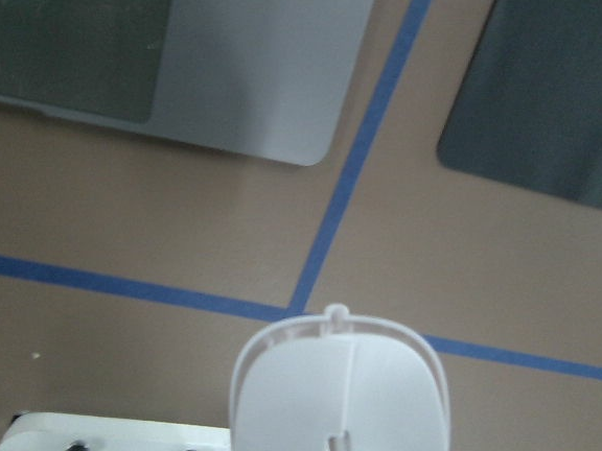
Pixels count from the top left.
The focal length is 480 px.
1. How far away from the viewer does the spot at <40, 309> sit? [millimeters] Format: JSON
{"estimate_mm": 263}
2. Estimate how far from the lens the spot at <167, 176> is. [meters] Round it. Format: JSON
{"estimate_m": 0.25}
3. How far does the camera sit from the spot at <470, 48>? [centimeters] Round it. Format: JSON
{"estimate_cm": 26}
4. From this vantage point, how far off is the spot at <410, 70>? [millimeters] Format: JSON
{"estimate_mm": 254}
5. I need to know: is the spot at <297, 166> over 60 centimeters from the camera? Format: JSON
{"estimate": false}
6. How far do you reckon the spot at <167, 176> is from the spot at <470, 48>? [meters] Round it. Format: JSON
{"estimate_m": 0.17}
